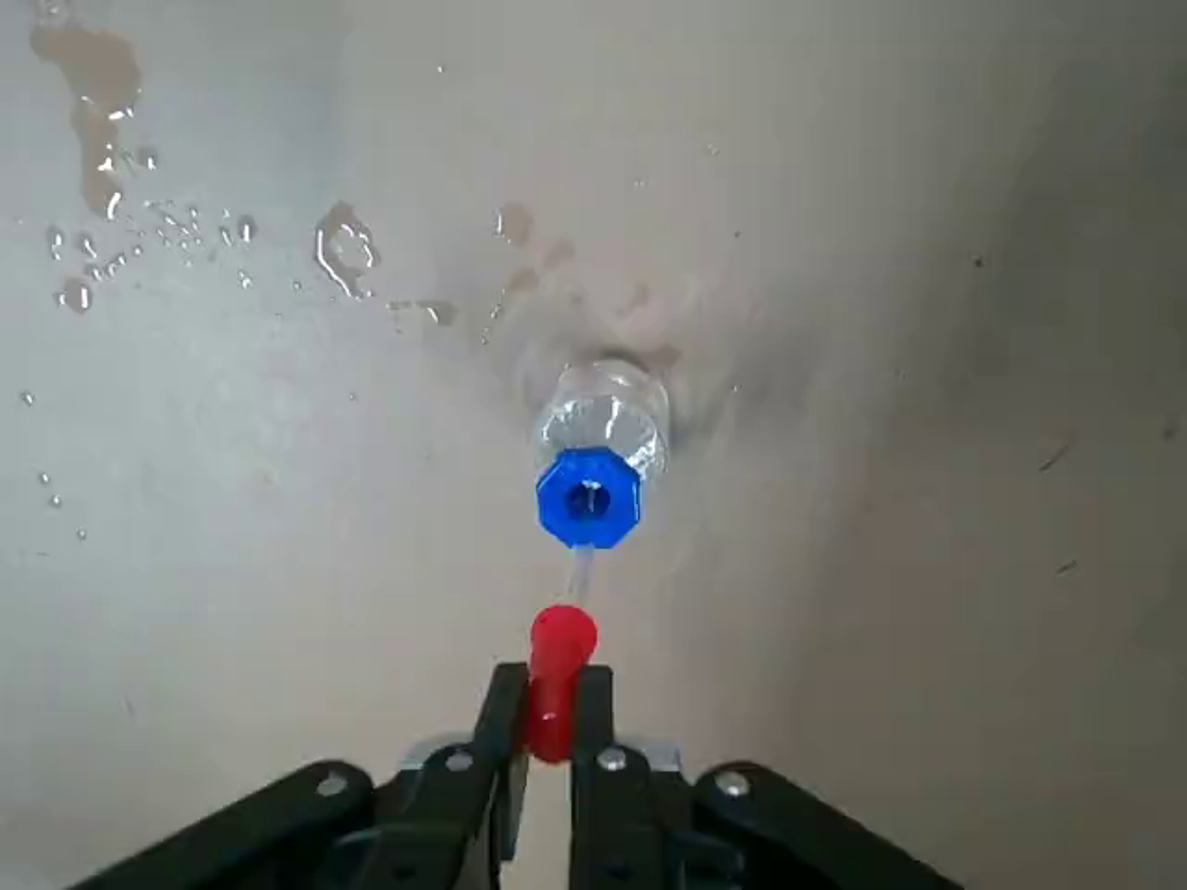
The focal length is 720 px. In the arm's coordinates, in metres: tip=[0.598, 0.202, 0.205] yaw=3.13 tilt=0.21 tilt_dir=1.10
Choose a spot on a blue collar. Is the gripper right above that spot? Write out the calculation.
Blue collar: at (587, 497)
Spot straight below the gripper: (597, 527)
Offset right in the image ≈ -0.004 m
Offset up in the image ≈ 0.008 m
Image right, in the arm's axes = (cos(yaw), sin(yaw)) = (cos(3.13), sin(3.13)) = (-1.000, 0.012)
Image up, in the arm's axes = (-sin(yaw), cos(yaw)) = (-0.012, -1.000)
Move = offset right × image right + offset up × image up = -0.004 × (-1.000, 0.012) + 0.008 × (-0.012, -1.000) = (0.004, -0.008) m
New position = tip + move = (0.598, 0.202) + (0.004, -0.008) = (0.602, 0.194) m
Length of the move = √(0.004² + (-0.008)²) = 0.009 m
Lined up (within 0.02 m)? 0.009 < 0.02, so yes
